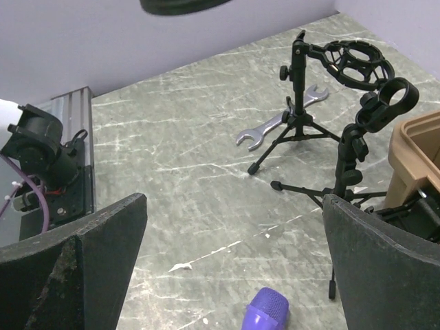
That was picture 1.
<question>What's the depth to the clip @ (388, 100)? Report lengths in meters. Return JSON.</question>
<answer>{"estimate_m": 0.268}</answer>
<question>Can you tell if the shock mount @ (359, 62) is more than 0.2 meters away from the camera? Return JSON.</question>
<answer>{"estimate": true}</answer>
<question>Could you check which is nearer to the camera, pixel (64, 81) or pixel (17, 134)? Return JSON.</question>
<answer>{"estimate": "pixel (17, 134)"}</answer>
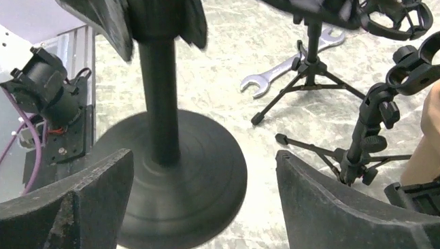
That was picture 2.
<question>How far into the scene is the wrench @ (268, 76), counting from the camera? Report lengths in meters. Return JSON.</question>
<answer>{"estimate_m": 0.530}</answer>
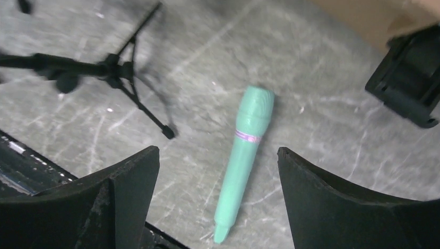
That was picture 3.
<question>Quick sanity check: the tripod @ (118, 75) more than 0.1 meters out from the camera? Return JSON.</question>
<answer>{"estimate": true}</answer>
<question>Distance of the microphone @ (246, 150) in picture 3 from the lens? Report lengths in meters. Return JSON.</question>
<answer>{"estimate_m": 0.303}</answer>
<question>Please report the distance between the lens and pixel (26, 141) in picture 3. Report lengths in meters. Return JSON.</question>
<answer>{"estimate_m": 0.400}</answer>
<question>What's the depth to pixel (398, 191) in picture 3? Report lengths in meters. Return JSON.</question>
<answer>{"estimate_m": 0.311}</answer>
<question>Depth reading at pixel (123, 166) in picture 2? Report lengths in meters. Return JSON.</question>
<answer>{"estimate_m": 0.133}</answer>
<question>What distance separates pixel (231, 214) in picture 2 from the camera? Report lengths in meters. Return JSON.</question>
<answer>{"estimate_m": 0.179}</answer>
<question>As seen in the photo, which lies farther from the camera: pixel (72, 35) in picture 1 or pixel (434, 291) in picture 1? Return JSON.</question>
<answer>{"estimate": "pixel (72, 35) in picture 1"}</answer>
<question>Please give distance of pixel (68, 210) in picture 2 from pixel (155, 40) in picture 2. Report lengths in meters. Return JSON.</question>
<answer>{"estimate_m": 0.074}</answer>
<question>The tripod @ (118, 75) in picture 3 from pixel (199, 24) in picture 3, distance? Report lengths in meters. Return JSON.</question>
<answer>{"estimate_m": 0.131}</answer>
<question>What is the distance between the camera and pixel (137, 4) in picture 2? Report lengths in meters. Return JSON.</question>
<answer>{"estimate_m": 0.115}</answer>
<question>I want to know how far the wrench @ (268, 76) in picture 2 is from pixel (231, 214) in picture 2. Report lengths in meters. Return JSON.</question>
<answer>{"estimate_m": 0.386}</answer>
